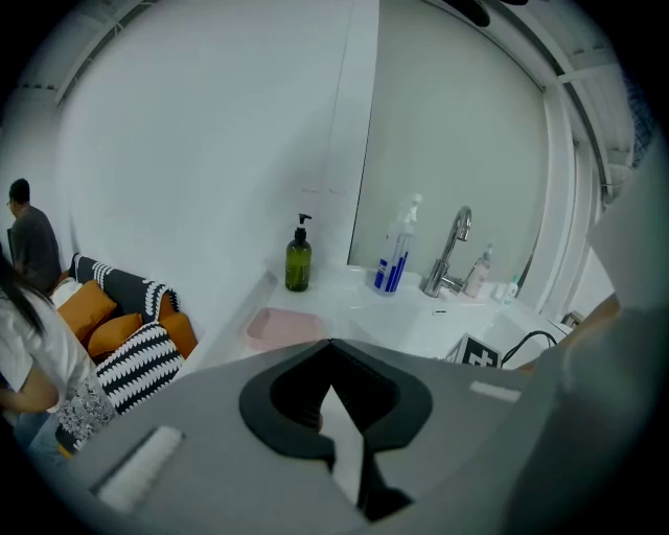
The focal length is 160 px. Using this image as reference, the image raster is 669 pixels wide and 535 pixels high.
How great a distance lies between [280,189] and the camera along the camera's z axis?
37.8 centimetres

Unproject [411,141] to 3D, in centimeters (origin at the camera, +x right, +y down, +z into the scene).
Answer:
(31.0, -46.7, 47.0)

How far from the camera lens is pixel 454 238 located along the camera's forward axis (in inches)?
14.13

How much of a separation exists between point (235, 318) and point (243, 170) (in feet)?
1.217

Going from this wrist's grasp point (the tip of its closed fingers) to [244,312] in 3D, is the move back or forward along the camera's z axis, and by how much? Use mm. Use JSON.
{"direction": "forward", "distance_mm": 144}

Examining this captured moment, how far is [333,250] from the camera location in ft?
1.440

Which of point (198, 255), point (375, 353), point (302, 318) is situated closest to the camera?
point (375, 353)

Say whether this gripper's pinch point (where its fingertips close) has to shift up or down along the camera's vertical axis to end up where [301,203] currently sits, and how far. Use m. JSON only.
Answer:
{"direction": "up", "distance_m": 0.213}

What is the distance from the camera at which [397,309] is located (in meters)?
0.364

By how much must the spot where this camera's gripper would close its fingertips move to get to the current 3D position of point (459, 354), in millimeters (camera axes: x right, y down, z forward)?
(148, 56, 32)

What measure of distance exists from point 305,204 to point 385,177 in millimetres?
335

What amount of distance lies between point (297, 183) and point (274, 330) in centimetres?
34.6

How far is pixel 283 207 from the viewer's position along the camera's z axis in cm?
39.4

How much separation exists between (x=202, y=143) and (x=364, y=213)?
582 mm

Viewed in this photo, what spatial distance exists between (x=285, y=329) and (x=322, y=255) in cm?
23.7

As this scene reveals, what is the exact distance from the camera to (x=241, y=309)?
25.4 centimetres

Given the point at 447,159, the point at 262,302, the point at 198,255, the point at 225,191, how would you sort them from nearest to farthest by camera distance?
the point at 262,302 < the point at 225,191 < the point at 198,255 < the point at 447,159

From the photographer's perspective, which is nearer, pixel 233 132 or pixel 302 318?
pixel 302 318

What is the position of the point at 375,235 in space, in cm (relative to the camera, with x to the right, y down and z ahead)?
(17.7, -11.0, 58.6)

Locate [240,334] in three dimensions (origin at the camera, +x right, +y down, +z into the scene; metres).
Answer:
(-0.139, 0.112, 0.217)

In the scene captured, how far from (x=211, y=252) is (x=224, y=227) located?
0.321 ft

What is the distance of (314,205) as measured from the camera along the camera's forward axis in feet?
1.297

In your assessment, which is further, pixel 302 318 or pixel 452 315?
pixel 452 315

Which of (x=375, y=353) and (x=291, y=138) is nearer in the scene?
(x=375, y=353)

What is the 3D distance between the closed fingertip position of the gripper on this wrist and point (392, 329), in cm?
30.6

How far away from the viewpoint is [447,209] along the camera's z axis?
55.8 cm

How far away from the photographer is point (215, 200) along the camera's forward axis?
37.8cm
